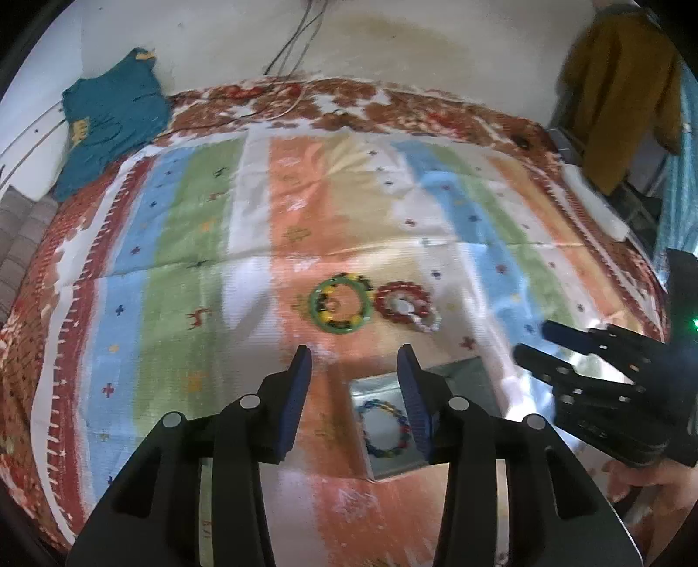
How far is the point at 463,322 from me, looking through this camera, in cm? About 34.0 cm
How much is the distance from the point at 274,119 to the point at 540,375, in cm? About 78.2 cm
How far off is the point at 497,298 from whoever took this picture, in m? About 0.382 m
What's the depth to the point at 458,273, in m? About 0.389 m
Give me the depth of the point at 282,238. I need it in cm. About 38.1 cm
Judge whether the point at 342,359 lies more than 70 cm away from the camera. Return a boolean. False
